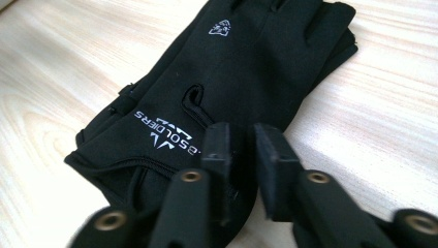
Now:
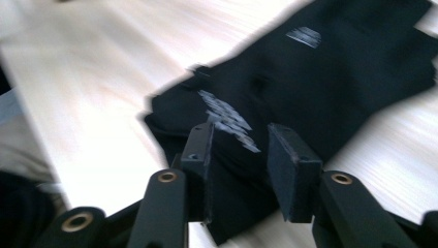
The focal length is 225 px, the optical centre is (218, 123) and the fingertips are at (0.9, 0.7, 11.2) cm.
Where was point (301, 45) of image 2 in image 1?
[218, 38]
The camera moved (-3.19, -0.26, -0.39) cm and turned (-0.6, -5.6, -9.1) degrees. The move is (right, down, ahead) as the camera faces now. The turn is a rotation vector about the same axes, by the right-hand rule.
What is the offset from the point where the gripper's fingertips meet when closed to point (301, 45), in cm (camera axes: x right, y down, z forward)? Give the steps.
Same point in image 1: (218, 38)
Lens distortion: small
With the camera's turn undone = (218, 38) rotated by (0.6, 5.6, 9.1) degrees = (254, 37)
Parallax in x = 254 - 301 = -47 px
Pixels from centre = 254 - 218 = 36 px
Depth = (focal length × move right - pixels from centre × move ahead) / parallax = (225 × (-3.19) - 36 × (-0.39)) / (-47) = (-717.75 - (-14.04)) / (-47) = -703.71 / (-47) = 15.0 cm
Right of the camera = (x - centre x) × depth / focal length = (301 - 218) × 15.0 / 225 = 5.5 cm
Down from the camera = (y - centre y) × depth / focal length = (45 - 123) × 15.0 / 225 = -5.2 cm
From the fingertips = (right, down, depth) - fingertips = (5.5, -5.2, 15.0) - (0.9, 0.7, 11.2) = (4.6, -5.9, 3.8) cm
Between the fingers? no
